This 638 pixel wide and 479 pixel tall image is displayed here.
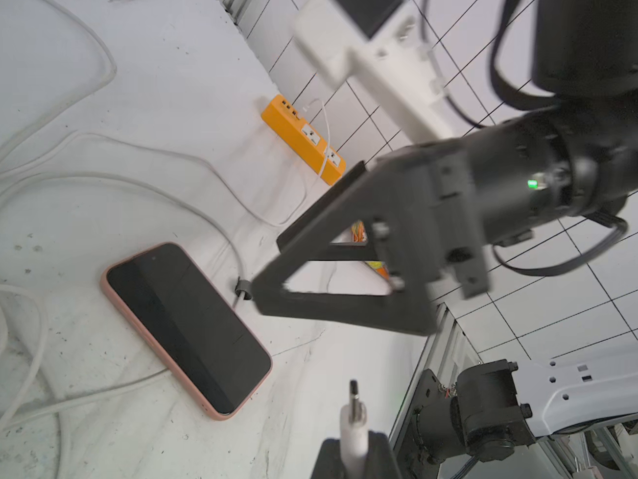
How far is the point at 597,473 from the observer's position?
2.329ft

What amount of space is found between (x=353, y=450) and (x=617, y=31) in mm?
152

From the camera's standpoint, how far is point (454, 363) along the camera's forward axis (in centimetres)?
58.6

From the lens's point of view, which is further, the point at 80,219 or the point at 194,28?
the point at 194,28

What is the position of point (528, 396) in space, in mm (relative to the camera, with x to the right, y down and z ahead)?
(223, 156, 324)

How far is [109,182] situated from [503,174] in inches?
12.75

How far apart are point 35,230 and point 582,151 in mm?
344

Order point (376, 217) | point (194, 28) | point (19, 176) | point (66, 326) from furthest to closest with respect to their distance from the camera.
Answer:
point (194, 28) > point (19, 176) > point (66, 326) > point (376, 217)

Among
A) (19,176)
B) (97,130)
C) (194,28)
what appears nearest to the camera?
(19,176)

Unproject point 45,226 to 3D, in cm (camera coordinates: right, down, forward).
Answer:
(-20.4, -0.8, 26.6)

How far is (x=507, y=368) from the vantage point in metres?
0.357

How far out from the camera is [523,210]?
0.136 m

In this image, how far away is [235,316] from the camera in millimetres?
323

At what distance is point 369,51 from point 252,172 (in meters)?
0.363

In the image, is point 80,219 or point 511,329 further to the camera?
point 511,329

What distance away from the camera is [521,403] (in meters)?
0.324

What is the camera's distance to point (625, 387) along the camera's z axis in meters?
0.282

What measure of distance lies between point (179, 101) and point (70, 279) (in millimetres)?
263

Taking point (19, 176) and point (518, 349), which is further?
point (518, 349)

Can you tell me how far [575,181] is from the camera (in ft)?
0.439

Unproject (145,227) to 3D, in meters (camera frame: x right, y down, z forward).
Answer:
(-0.159, -0.009, 0.320)

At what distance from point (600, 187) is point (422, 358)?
0.447m

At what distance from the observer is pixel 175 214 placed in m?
0.347
